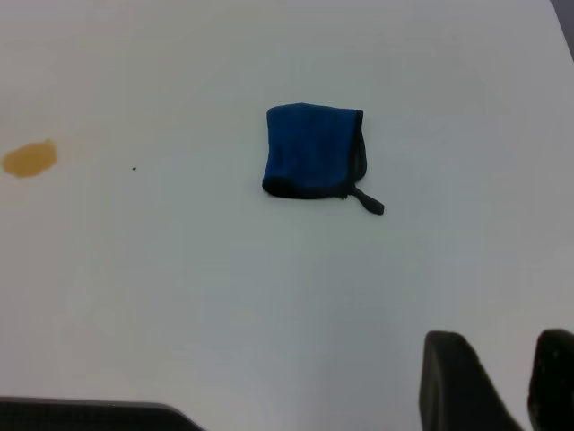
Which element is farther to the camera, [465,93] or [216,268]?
[465,93]

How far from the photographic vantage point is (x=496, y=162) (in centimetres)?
59.4

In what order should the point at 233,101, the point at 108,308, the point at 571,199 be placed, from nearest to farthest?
the point at 108,308
the point at 571,199
the point at 233,101

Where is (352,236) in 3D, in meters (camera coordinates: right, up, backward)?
(0.071, -0.016, -0.543)

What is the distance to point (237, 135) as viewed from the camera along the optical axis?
61.2 centimetres

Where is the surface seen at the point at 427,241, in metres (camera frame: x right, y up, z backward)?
(0.144, -0.021, -0.541)

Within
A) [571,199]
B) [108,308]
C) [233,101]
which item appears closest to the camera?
[108,308]

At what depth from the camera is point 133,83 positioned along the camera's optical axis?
2.147 ft

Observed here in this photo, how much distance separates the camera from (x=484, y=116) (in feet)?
2.062

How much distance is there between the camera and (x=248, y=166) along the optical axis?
1.934 ft

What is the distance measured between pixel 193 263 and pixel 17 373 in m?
0.176

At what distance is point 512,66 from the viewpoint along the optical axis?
26.41 inches

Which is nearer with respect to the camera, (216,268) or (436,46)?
(216,268)

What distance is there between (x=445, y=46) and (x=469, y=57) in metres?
0.034

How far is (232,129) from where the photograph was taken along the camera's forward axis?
0.616 metres

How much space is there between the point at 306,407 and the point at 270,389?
0.110 ft

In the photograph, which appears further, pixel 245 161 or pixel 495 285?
pixel 245 161

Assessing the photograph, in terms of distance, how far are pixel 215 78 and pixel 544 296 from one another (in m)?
0.430

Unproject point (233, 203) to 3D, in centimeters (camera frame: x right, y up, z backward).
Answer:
(-5.0, 1.7, -56.4)

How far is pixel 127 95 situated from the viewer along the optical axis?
64.4 cm

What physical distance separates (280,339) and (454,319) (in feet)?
0.522

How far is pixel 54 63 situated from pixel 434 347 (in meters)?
0.672

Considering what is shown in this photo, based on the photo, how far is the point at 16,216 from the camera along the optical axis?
21.86 inches
